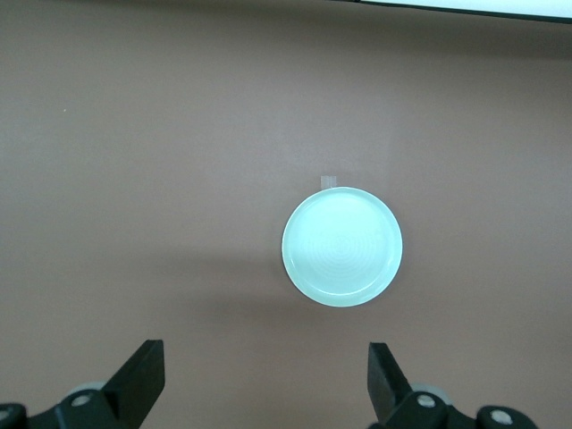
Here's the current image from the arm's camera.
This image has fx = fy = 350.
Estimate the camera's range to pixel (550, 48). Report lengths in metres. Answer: 0.532
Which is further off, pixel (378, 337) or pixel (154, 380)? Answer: pixel (378, 337)
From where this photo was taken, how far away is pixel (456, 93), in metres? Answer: 0.534
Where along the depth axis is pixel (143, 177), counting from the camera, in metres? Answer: 0.537
